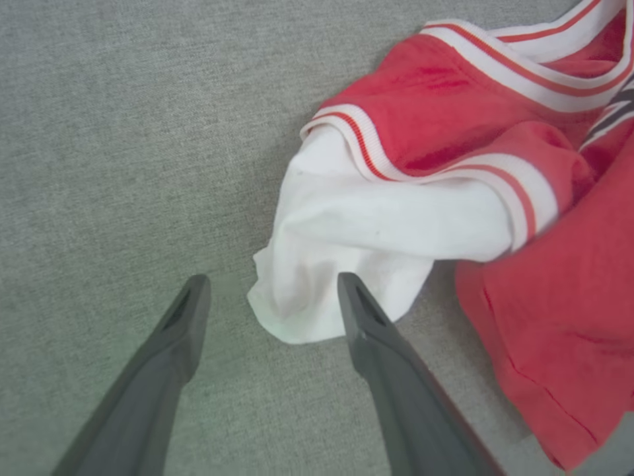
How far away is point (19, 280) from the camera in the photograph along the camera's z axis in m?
0.12

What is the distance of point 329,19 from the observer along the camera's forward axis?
16.8 cm

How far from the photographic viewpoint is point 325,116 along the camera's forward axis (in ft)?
0.46

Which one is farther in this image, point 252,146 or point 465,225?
point 252,146

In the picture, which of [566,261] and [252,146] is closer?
[566,261]

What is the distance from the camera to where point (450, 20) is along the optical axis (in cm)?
16.1

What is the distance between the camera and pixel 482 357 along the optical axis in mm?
178

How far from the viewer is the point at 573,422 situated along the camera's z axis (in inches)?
5.83

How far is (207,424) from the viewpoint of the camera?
0.14m

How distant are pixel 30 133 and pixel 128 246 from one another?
6.5 centimetres

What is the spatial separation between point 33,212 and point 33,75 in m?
0.06

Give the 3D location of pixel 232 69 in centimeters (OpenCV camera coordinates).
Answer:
(-4.0, -8.1, 15.1)

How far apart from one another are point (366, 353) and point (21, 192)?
153 mm

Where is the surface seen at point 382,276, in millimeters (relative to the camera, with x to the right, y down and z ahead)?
(25, 15, 132)

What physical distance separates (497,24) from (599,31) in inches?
2.81

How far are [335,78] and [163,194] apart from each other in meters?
0.10

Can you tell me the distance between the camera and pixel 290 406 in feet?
0.49

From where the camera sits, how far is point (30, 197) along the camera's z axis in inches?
4.92

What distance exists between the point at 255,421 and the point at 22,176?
0.490ft

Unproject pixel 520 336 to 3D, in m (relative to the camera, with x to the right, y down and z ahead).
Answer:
(0.081, 0.039, 0.139)
